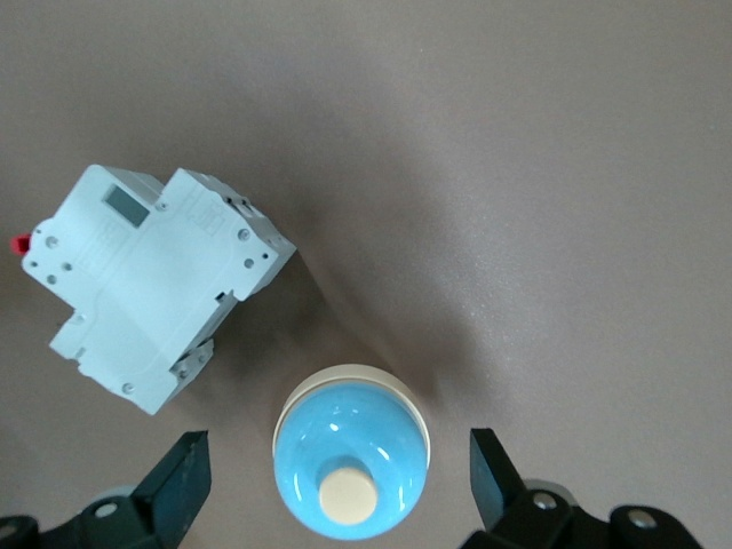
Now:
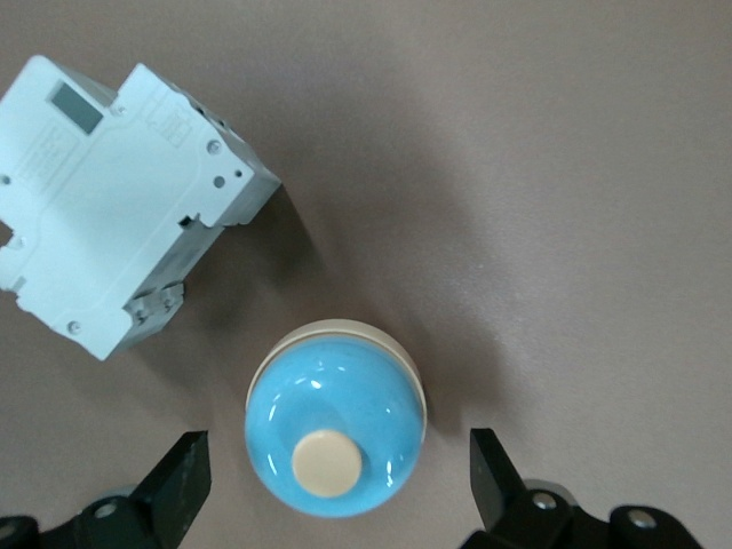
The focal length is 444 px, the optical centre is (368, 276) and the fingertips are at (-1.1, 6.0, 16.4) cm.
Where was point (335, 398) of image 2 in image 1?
[351, 438]
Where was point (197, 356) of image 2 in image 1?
[226, 396]
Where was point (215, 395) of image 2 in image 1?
[244, 433]
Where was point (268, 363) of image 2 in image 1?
[291, 406]
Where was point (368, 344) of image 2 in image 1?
[377, 388]
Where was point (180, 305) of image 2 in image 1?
[210, 357]
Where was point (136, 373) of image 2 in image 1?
[174, 417]
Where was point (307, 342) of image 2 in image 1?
[324, 388]
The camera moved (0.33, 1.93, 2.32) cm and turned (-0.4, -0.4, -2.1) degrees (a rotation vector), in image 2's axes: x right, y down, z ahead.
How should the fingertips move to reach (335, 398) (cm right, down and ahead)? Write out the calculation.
Same point in image 1: (351, 438)
Lens distortion: small
With the camera's turn undone = (351, 438) rotated by (0.4, 0.4, 2.1) degrees = (348, 434)
Shift in y = 434 − 398 = 36 px
Pixels from centre = 434 − 276 = 158 px
Depth = (focal length × move down − pixels from centre × move ahead) / shift = (444 × 1.93 − 158 × 2.32) / 36 = (856.92 − 366.56) / 36 = 490.36 / 36 = 13.6 cm
Right of the camera = (x − centre x) × depth / focal length = (335 − 368) × 13.6 / 444 = -1.0 cm
Down from the camera = (y − centre y) × depth / focal length = (398 − 276) × 13.6 / 444 = 3.7 cm
Offset = (right, down, depth) − fingertips = (-1.0, 3.7, 13.6) − (-1.1, 6.0, 16.4) = (0.1, -2.3, -2.8) cm
Would the fingertips close on that exact spot? no
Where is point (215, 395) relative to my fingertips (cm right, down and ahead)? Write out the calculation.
Same point in image 1: (244, 433)
Lens distortion: small
With the camera's turn undone = (244, 433) rotated by (0.4, 0.4, 2.1) degrees = (242, 425)
Shift in y = 425 − 395 = 30 px
Pixels from centre = 425 − 276 = 149 px
Depth = (focal length × move down − pixels from centre × move ahead) / shift = (444 × 1.93 − 149 × 2.32) / 30 = (856.92 − 345.68) / 30 = 511.24 / 30 = 17.0 cm
Right of the camera = (x − centre x) × depth / focal length = (215 − 368) × 17.0 / 444 = -5.9 cm
Down from the camera = (y − centre y) × depth / focal length = (395 − 276) × 17.0 / 444 = 4.6 cm
Offset = (right, down, depth) − fingertips = (-5.9, 4.6, 17.0) − (-1.1, 6.0, 16.4) = (-4.8, -1.4, 0.6) cm
Would the fingertips close on that exact spot? maybe
